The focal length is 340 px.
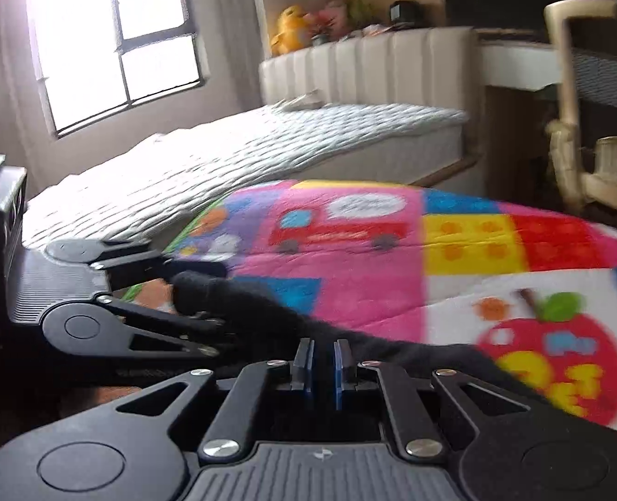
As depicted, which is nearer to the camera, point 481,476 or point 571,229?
point 481,476

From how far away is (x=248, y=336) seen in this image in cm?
19.5

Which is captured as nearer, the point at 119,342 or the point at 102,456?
the point at 102,456

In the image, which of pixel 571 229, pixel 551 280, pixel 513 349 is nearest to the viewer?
pixel 513 349

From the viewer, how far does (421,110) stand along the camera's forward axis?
3.717ft

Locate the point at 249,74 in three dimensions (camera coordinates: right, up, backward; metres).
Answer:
(-0.496, 1.458, -2.567)

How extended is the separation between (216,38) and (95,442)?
9.911 feet

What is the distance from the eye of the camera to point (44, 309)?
133 millimetres

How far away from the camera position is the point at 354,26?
162.2 cm

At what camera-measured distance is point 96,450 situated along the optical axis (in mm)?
47

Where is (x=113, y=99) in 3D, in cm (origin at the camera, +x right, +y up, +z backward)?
(-151.8, 118.1, -219.0)

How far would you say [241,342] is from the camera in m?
0.188

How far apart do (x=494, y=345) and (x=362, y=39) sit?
4.841 feet

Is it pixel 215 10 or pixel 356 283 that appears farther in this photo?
pixel 215 10

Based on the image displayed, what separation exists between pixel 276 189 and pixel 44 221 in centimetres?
81.3

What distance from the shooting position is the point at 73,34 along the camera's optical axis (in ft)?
5.824

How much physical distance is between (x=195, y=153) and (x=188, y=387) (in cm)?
110.3

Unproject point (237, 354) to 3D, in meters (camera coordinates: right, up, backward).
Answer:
(-0.039, -0.056, -0.179)

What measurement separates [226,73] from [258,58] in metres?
0.287

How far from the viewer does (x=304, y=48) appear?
5.836 ft

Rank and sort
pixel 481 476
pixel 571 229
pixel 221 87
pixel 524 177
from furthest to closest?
1. pixel 221 87
2. pixel 524 177
3. pixel 571 229
4. pixel 481 476

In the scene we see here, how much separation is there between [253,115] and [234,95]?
1.214 m

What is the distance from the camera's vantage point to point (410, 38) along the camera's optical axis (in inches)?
43.76
